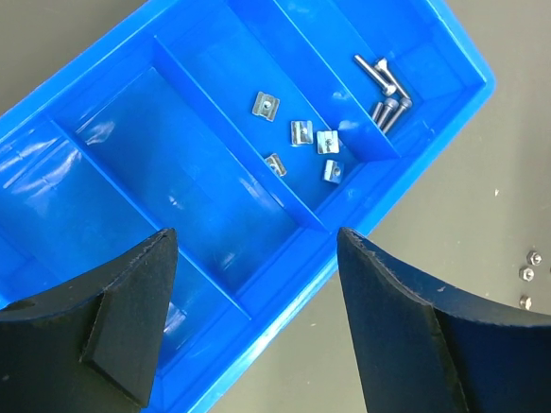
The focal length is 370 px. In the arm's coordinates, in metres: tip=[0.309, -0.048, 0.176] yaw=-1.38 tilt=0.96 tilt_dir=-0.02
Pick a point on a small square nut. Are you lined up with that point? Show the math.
Small square nut: at (266, 104)
Going straight down, the gripper lands at: (203, 224)
Gap right in the picture ≈ 0.051 m
Gap up in the picture ≈ 0.098 m
Picture right, in the arm's axes = (cos(yaw), sin(yaw)) = (cos(-1.38), sin(-1.38)) = (0.190, -0.982)
Picture up, in the arm's axes = (-sin(yaw), cos(yaw)) = (0.982, 0.190)
Move = gap right × picture right + gap up × picture up = 0.051 × (0.190, -0.982) + 0.098 × (0.982, 0.190) = (0.106, -0.031) m
Target = tip + move = (0.309, -0.048) + (0.106, -0.031) = (0.415, -0.079) m
Distance to move = √(0.106² + (-0.031)²) = 0.110 m
Lined up (within 0.02 m)? 0.110 ≥ 0.02, so no
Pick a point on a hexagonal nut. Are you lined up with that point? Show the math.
Hexagonal nut: at (526, 273)
Going straight down, the gripper lands at: (203, 224)
Gap right in the picture ≈ 0.347 m
Gap up in the picture ≈ -0.058 m
Picture right, in the arm's axes = (cos(yaw), sin(yaw)) = (cos(-1.38), sin(-1.38)) = (0.190, -0.982)
Picture up, in the arm's axes = (-sin(yaw), cos(yaw)) = (0.982, 0.190)
Move = gap right × picture right + gap up × picture up = 0.347 × (0.190, -0.982) + (-0.058) × (0.982, 0.190) = (0.009, -0.352) m
Target = tip + move = (0.309, -0.048) + (0.009, -0.352) = (0.318, -0.400) m
Distance to move = √(0.009² + (-0.352)²) = 0.352 m
Lined up (within 0.02 m)? 0.352 ≥ 0.02, so no
